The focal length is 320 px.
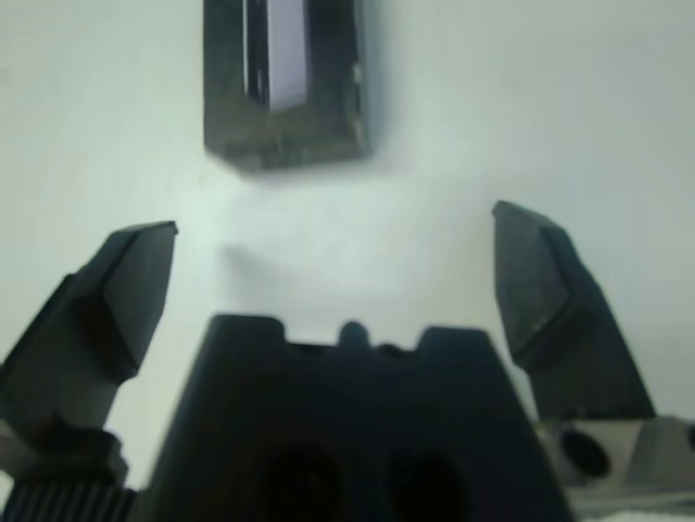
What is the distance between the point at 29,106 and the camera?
6.33 inches

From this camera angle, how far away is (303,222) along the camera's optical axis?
0.415 feet

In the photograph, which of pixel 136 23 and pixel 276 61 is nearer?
pixel 276 61

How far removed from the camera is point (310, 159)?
0.121 m

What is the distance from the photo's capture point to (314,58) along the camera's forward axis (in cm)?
10.8

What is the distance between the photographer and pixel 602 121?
0.351ft

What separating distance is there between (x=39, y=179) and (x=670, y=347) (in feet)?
0.877

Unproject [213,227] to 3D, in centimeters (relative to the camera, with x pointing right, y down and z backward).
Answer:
(-4.8, -1.5, -13.5)

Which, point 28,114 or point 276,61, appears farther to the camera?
point 28,114

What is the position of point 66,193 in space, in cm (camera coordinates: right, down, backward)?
(-12.5, -3.3, -15.2)

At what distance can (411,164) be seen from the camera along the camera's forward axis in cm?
11.9

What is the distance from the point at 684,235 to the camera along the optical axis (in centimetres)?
10.0

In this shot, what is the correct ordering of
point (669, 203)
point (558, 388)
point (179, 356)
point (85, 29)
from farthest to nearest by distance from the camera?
point (85, 29) → point (179, 356) → point (669, 203) → point (558, 388)

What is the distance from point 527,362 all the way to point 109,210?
0.559 ft

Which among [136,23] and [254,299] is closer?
[254,299]

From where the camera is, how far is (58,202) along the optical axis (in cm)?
15.3

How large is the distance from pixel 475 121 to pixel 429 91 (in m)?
0.020

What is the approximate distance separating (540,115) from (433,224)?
5.2 cm

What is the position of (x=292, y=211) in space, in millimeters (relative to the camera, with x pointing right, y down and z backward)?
(-14, -20, -128)

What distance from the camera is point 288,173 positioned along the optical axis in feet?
0.423

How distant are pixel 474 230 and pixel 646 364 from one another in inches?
2.69

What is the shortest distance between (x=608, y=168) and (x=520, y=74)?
44mm

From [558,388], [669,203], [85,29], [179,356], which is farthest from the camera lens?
[85,29]
